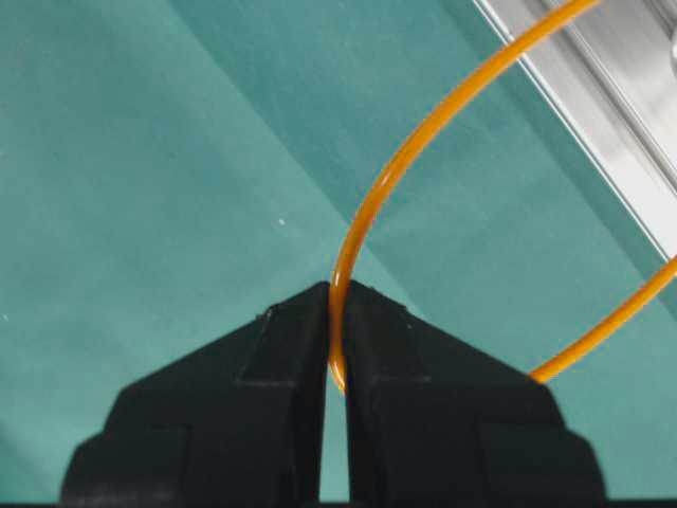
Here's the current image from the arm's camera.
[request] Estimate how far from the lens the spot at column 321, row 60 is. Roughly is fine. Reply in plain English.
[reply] The spot at column 321, row 60 has a depth from the camera of 0.27 m.
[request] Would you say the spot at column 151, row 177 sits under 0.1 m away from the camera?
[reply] no
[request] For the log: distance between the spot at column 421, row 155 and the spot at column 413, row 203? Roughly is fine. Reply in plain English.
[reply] The distance from the spot at column 421, row 155 to the spot at column 413, row 203 is 0.02 m.
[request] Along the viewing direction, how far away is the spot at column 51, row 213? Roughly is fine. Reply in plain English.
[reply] Seen from the camera, the spot at column 51, row 213 lies at a depth of 0.31 m.
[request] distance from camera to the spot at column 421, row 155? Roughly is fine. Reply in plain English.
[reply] The spot at column 421, row 155 has a depth from the camera of 0.28 m.
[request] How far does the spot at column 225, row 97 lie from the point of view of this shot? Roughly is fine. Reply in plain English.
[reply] The estimated depth of the spot at column 225, row 97 from the camera is 0.28 m.
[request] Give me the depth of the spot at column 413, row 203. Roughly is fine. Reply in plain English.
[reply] The camera is separated from the spot at column 413, row 203 by 0.29 m.
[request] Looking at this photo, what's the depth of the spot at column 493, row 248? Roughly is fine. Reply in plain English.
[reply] The estimated depth of the spot at column 493, row 248 from the camera is 0.29 m.
